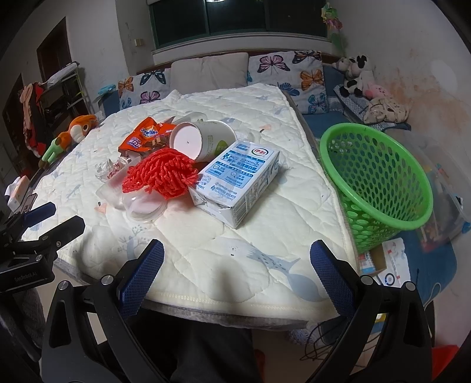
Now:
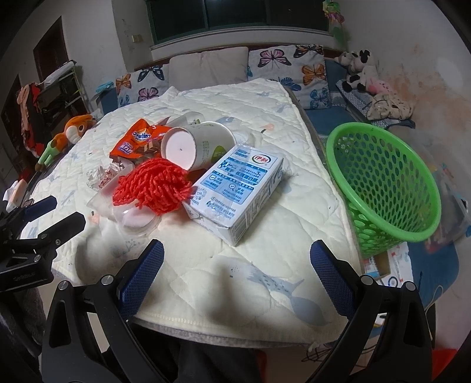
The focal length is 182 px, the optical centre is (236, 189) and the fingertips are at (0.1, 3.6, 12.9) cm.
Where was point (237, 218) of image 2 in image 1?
[238, 199]
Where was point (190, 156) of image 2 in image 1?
[196, 148]
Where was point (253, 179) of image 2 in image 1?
[252, 168]
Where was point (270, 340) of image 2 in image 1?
[269, 316]
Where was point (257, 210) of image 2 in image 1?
[255, 196]
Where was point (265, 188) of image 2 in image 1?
[263, 177]
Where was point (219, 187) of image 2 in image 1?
[222, 174]
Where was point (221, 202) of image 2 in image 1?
[224, 187]
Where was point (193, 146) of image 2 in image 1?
[199, 139]
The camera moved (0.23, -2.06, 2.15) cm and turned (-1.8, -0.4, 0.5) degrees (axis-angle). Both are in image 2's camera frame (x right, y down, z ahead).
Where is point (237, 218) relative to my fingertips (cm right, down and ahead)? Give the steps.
Same point in image 1: (238, 199)
Lens distortion: small
Without the rotation = (238, 199) rotated by (1.8, 0.4, -0.5) degrees = (239, 193)
Disparity in y = 193 − 218 = -25 px
Pixels from centre = 193 − 189 = 4 px
Depth = (focal length × move down − pixels from centre × move ahead) ÷ disparity = (182 × (-2.06) − 4 × 2.15) ÷ (-25) = (-374.92 − 8.6) ÷ (-25) = -383.52 ÷ (-25) = 15.3 cm
Right of the camera = (x − centre x) × depth ÷ focal length = (237 − 236) × 15.3 ÷ 182 = 0.1 cm
Down from the camera = (y − centre y) × depth ÷ focal length = (218 − 189) × 15.3 ÷ 182 = 2.4 cm
Offset = (right, down, depth) − fingertips = (0.1, 2.4, 15.3) − (0.1, 3.6, 12.9) = (0.0, -1.2, 2.4) cm
Between the fingers? no
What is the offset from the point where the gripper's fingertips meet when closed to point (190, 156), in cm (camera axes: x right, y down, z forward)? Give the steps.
Same point in image 1: (196, 148)
Lens distortion: small
Without the rotation = (196, 148) rotated by (1.8, 0.4, -0.5) degrees = (197, 142)
Disparity in y = 142 − 156 = -14 px
Pixels from centre = 142 − 189 = -47 px
Depth = (focal length × move down − pixels from centre × move ahead) ÷ disparity = (182 × (-2.06) − (-47) × 2.15) ÷ (-14) = (-374.92 − (-101.05)) ÷ (-14) = -273.87 ÷ (-14) = 19.6 cm
Right of the camera ≈ -5.2 cm
Down from the camera ≈ -3.7 cm
Offset = (right, down, depth) − fingertips = (-5.2, -3.7, 19.6) − (0.1, 3.6, 12.9) = (-5.3, -7.3, 6.7) cm
Between the fingers? no
